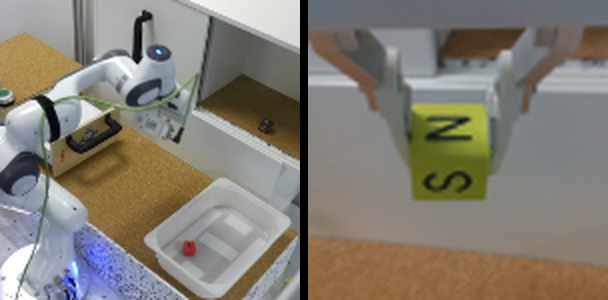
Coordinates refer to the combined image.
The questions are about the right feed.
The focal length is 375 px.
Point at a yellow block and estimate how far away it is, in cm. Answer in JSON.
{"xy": [449, 155], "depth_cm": 17.5}
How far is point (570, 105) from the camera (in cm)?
35.9
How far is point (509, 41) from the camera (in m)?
0.427
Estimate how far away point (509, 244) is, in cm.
48.6
